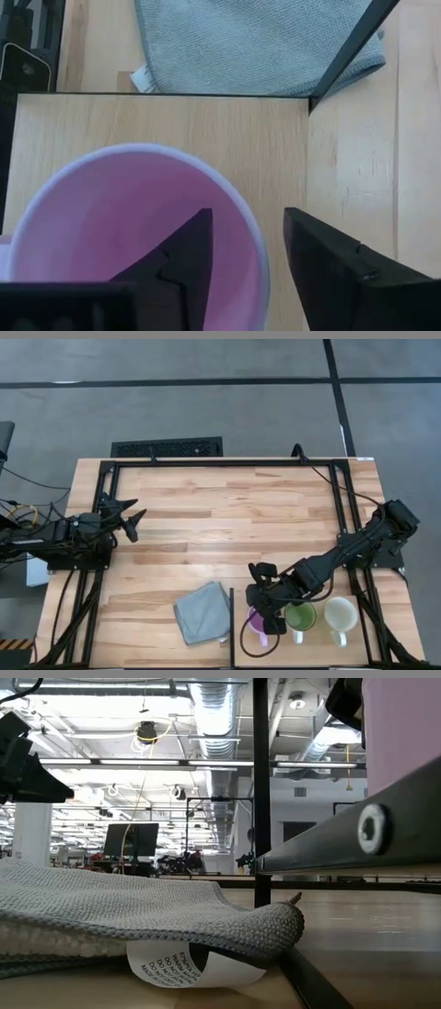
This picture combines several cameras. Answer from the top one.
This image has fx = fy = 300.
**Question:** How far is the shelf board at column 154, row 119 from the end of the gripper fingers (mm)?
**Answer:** 108 mm

